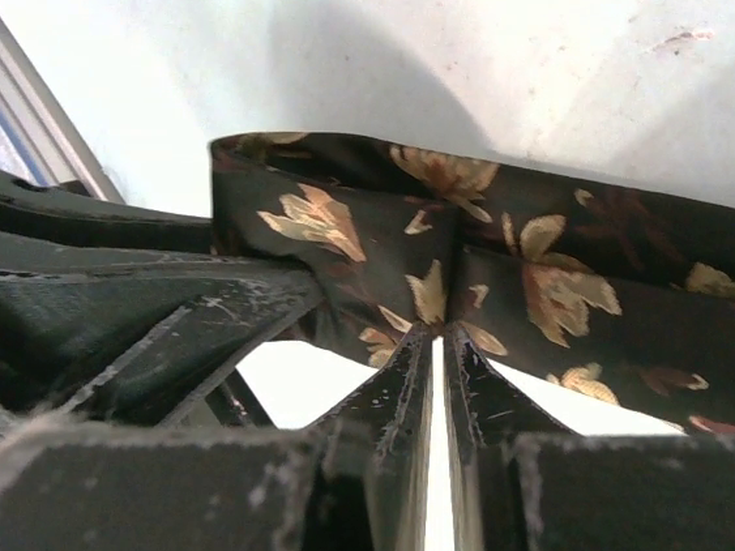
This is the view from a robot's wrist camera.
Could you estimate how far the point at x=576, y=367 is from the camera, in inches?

5.3 inches.

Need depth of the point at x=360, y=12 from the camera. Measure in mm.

166 millimetres.

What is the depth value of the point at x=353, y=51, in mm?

174 millimetres.

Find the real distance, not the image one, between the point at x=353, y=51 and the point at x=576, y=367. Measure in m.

0.115 metres.

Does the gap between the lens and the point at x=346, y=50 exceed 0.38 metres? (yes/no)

No.

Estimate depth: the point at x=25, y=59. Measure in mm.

363 millimetres.

